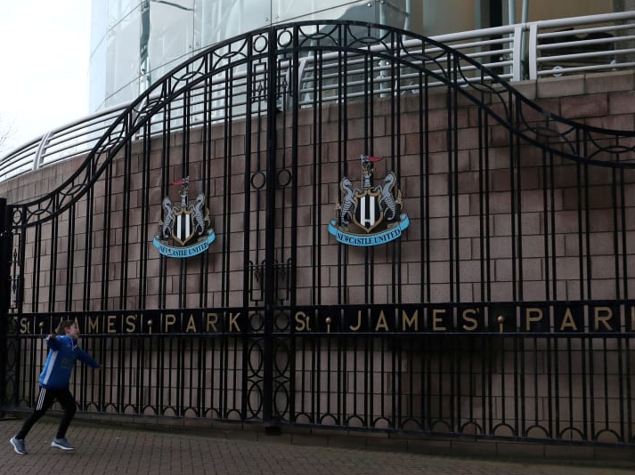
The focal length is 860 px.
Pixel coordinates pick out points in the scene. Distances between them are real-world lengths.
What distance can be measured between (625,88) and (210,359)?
5164 millimetres

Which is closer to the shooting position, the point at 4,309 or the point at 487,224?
the point at 487,224

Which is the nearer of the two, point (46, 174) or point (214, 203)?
point (214, 203)

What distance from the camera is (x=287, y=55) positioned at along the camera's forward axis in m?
10.2

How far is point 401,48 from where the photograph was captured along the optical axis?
29.7ft

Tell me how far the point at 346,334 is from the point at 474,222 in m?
1.67

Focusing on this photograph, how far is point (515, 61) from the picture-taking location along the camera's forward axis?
29.2ft

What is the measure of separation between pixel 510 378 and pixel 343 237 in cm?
219

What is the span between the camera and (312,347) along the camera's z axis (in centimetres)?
888

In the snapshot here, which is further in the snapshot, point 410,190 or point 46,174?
point 46,174

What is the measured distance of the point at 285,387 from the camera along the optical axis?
9.04 m

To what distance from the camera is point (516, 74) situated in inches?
350

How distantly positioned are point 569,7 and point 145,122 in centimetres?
765

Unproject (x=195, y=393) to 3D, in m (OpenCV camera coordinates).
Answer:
(-1.39, 1.78, 9.80)

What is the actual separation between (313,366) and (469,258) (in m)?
1.92

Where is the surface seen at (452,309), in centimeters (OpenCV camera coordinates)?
(128, 69, 817)

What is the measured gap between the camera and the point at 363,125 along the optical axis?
30.0 feet

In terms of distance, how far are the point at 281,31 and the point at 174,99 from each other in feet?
5.07

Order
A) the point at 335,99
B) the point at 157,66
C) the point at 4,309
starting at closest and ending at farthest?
the point at 335,99, the point at 4,309, the point at 157,66

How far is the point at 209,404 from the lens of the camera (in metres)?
9.77

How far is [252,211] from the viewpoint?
31.7 feet

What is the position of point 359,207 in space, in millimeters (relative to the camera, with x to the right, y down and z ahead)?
(433, -308, 8923)

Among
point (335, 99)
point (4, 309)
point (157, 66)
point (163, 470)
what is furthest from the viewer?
point (157, 66)
